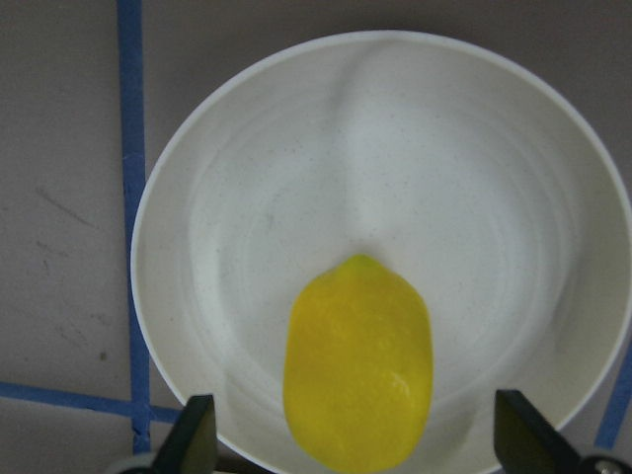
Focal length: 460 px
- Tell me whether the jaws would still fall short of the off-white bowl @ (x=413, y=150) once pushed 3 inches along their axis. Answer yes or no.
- No.
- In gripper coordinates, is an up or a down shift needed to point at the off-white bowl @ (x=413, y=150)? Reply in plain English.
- In the end effector's frame, the vertical direction toward the off-white bowl @ (x=413, y=150) is up.
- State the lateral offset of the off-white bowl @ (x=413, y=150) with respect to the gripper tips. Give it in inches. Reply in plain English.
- The arm's lateral step to align the jaws with the off-white bowl @ (x=413, y=150) is 1.0 inches right.
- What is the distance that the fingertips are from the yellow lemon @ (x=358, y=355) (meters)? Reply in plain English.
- The gap between the jaw tips and the yellow lemon @ (x=358, y=355) is about 0.020 meters.
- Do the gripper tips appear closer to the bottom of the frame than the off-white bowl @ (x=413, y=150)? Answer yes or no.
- Yes.
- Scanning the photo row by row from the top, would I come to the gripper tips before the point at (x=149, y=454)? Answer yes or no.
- Yes.
